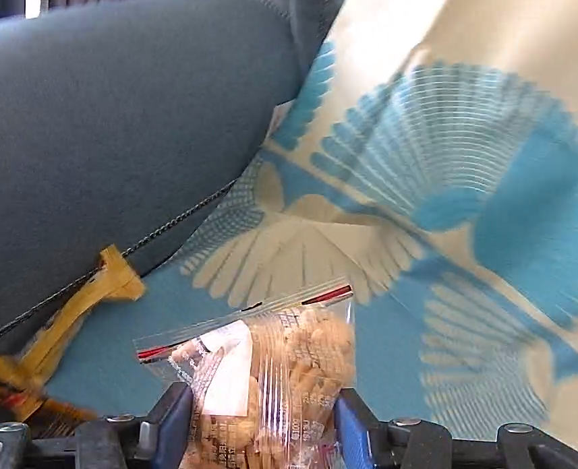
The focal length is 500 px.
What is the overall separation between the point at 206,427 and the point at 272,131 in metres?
0.371

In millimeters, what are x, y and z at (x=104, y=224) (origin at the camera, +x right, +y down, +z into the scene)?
(-119, -8, 312)

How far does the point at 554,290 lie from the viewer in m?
0.385

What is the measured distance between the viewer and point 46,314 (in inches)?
11.78

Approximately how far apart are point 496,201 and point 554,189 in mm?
55

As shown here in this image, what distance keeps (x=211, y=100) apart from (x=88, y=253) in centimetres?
14.9

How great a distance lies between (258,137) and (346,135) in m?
0.081

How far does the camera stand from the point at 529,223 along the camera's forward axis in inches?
15.24

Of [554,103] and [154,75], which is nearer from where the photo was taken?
[154,75]

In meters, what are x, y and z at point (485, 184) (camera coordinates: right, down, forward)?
(0.159, -0.042, 0.385)

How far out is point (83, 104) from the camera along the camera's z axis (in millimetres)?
281

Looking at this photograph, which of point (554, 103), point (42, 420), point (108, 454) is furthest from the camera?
point (554, 103)

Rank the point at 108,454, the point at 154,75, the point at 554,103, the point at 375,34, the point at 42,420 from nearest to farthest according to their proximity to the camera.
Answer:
the point at 108,454
the point at 42,420
the point at 154,75
the point at 554,103
the point at 375,34

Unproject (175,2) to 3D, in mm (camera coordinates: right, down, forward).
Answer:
(-101, -216, 422)

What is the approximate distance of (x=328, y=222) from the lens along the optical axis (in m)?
0.419

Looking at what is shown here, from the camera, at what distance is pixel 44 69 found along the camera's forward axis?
0.271 m

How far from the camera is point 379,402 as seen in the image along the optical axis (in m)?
0.349

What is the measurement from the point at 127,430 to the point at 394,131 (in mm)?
346

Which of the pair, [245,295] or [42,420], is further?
[245,295]

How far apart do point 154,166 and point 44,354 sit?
14.5 cm

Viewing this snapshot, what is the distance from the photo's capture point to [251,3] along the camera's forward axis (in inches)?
18.95

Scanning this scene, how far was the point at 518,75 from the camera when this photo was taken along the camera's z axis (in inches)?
14.69

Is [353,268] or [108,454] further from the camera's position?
[353,268]
